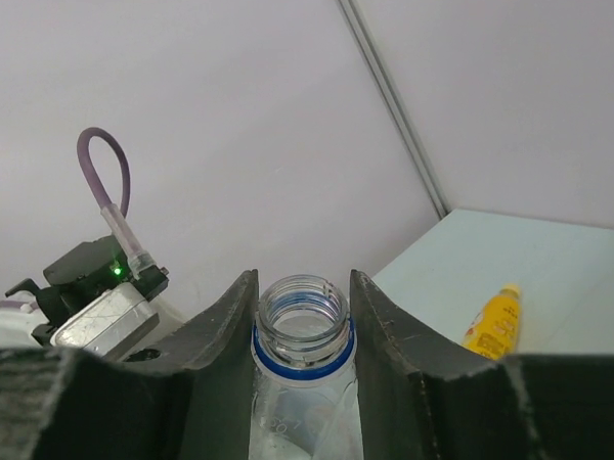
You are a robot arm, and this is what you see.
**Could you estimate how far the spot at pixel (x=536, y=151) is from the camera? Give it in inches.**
~28.2 in

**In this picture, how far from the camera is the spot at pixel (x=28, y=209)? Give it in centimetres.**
~71.0 cm

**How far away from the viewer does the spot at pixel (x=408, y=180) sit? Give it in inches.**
~40.1 in

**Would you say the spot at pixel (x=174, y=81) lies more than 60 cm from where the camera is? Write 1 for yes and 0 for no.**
1

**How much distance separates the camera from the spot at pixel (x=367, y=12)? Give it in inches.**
~33.8 in

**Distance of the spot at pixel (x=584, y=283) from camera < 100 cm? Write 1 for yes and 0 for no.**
1

